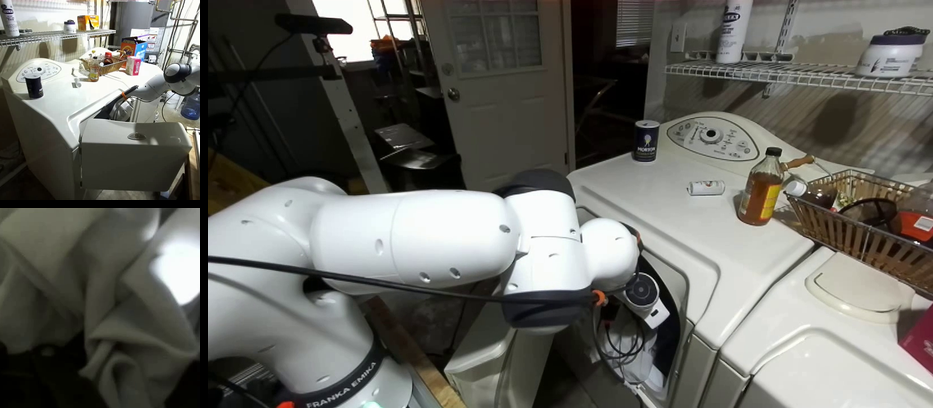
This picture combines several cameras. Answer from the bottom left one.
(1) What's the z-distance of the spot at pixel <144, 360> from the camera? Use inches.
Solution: That's 5.0 inches.
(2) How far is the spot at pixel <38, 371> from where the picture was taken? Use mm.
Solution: Depth: 108 millimetres.
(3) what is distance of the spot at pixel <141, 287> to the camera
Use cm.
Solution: Maybe 12.5 centimetres.
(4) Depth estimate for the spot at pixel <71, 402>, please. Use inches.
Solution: About 3.7 inches from the camera.
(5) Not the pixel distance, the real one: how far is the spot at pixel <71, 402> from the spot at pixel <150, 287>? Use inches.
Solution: That's roughly 1.8 inches.
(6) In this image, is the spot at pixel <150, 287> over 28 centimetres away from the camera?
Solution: no
